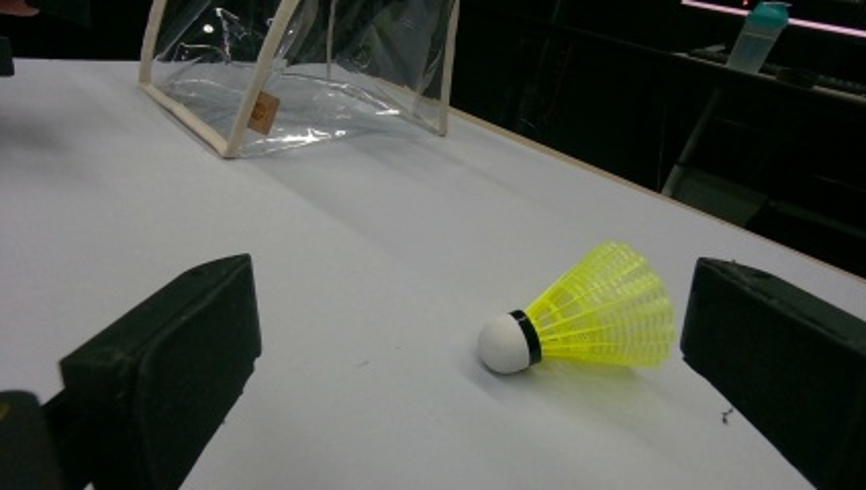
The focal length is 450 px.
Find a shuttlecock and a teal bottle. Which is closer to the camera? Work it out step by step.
Shuttlecock: pixel (587, 325), depth ≈ 19.8 cm
Teal bottle: pixel (762, 35), depth ≈ 93.6 cm
Compare the depths: 19.8 < 93.6
Closer: shuttlecock
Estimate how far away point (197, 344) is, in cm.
6.7
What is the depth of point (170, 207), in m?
0.279
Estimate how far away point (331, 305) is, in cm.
23.0
